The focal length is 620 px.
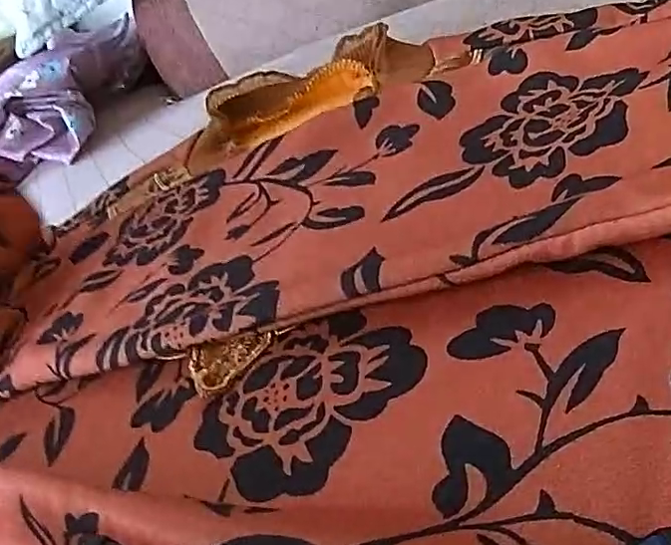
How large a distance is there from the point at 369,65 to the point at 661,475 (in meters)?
0.27

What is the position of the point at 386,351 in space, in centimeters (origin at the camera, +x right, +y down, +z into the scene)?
(1.3, 2.1, 16.0)

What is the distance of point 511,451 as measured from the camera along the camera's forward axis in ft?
0.40

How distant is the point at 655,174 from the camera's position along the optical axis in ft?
0.49

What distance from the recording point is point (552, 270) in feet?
0.51

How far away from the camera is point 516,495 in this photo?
111 millimetres

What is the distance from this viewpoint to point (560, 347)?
0.449ft

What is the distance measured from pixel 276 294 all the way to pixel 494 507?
0.10 m

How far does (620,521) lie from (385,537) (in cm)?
4.5

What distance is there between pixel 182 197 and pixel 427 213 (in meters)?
0.14

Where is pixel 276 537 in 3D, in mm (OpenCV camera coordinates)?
(-12, 53, 115)

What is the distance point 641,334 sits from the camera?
128 mm

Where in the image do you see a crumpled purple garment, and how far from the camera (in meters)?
(37, 104), 0.575 meters

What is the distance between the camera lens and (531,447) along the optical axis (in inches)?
4.71

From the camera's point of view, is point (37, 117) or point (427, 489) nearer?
point (427, 489)

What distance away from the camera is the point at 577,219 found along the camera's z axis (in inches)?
5.87

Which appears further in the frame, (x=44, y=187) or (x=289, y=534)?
(x=44, y=187)

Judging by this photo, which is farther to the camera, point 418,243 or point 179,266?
point 179,266
